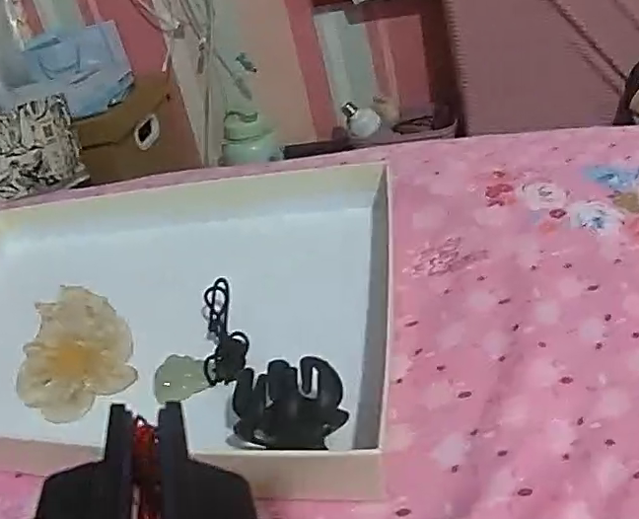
Relative to the camera, is the spot at (x=360, y=290) nearer than the spot at (x=122, y=121)?
Yes.
Do you think the spot at (x=28, y=383) or the spot at (x=6, y=44) is closer to the camera?
The spot at (x=28, y=383).
How far is the spot at (x=430, y=115) from me, looking through this camera (cm)?
110.4 cm.
Where along the depth axis is the spot at (x=33, y=131), counting from the camera (cm)?
77.1 cm.
I need to know: is the spot at (x=316, y=322) over 20 cm from the camera?
Yes.
